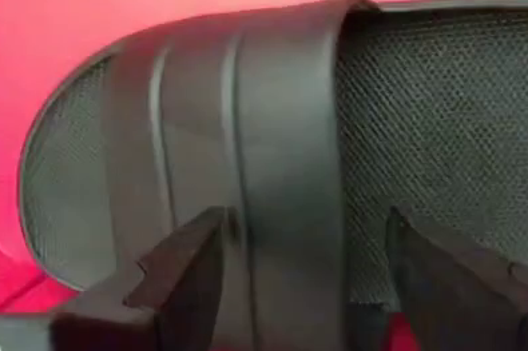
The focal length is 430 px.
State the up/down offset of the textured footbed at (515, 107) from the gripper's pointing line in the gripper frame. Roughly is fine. up 29 millimetres
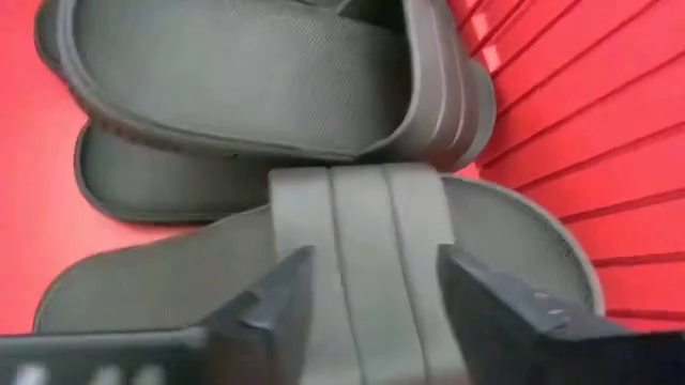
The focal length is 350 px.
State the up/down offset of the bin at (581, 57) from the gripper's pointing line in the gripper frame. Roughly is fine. up 64 millimetres
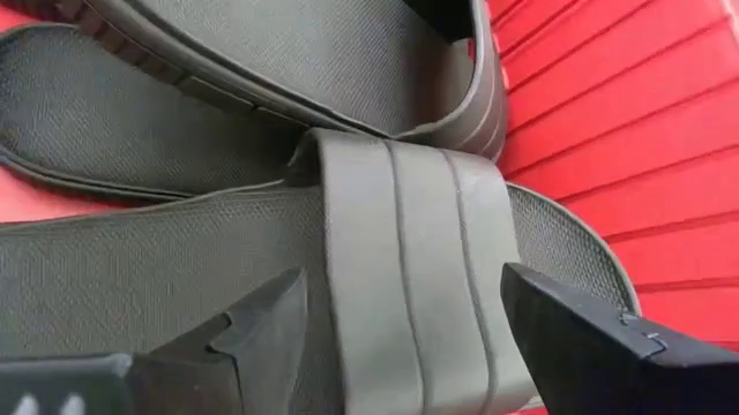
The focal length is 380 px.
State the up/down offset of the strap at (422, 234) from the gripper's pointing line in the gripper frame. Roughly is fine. up 7 millimetres
